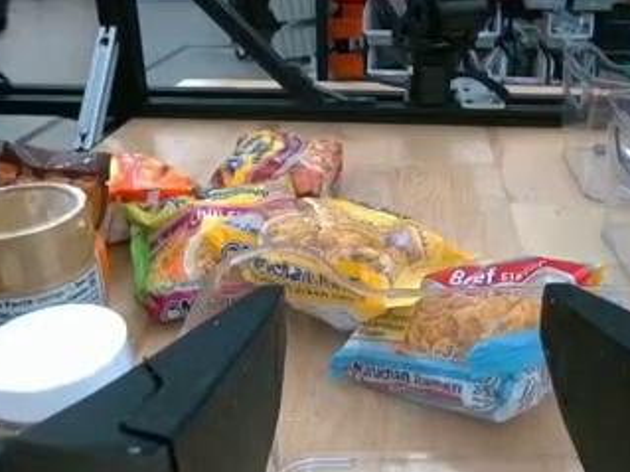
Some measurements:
From the lens, the spot at pixel column 155, row 421 is about 6 cm away.
As for the spot at pixel column 299, row 38 and the spot at pixel column 443, row 390, the farther away is the spot at pixel column 299, row 38.
In terms of distance to the camera, between the spot at pixel column 417, row 214 and the spot at pixel column 449, row 149 the larger belongs to the spot at pixel column 449, row 149.
